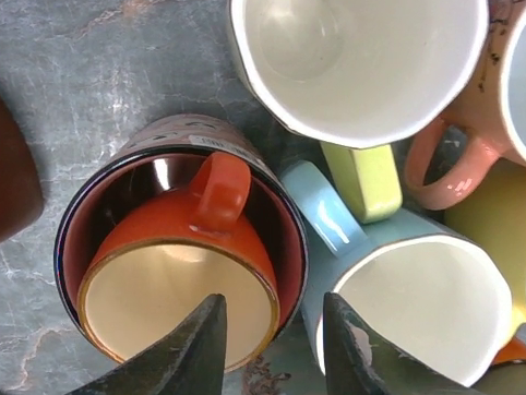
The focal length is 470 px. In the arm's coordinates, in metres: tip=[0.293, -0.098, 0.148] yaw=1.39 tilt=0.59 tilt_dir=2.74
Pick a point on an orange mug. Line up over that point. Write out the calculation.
Orange mug: at (183, 253)
Where the gripper would land: (272, 301)
Offset right in the image ≈ -0.027 m
Offset up in the image ≈ 0.016 m
Image right, in the arm's axes = (cos(yaw), sin(yaw)) = (cos(1.39), sin(1.39)) = (0.180, 0.984)
Image up, in the arm's axes = (-sin(yaw), cos(yaw)) = (-0.984, 0.180)
Move = offset right × image right + offset up × image up = -0.027 × (0.180, 0.984) + 0.016 × (-0.984, 0.180) = (-0.021, -0.024) m
Target = tip + move = (0.293, -0.098) + (-0.021, -0.024) = (0.272, -0.122) m
Distance to move = √((-0.021)² + (-0.024)²) = 0.032 m
Lined up to begin with (within 0.02 m)? 0.032 ≥ 0.02, so no
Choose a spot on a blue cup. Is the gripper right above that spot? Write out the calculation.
Blue cup: at (415, 276)
Where the gripper would land: (272, 301)
Offset right in the image ≈ 0.064 m
Offset up in the image ≈ -0.009 m, ignoring height (the point only appears above the landing spot because of the viewpoint)
Image right, in the arm's axes = (cos(yaw), sin(yaw)) = (cos(1.39), sin(1.39)) = (0.180, 0.984)
Image up, in the arm's axes = (-sin(yaw), cos(yaw)) = (-0.984, 0.180)
Move = offset right × image right + offset up × image up = 0.064 × (0.180, 0.984) + (-0.009) × (-0.984, 0.180) = (0.020, 0.061) m
Target = tip + move = (0.293, -0.098) + (0.020, 0.061) = (0.313, -0.037) m
Distance to move = √(0.020² + 0.061²) = 0.064 m
Lined up (within 0.02 m)? 0.064 ≥ 0.02, so no
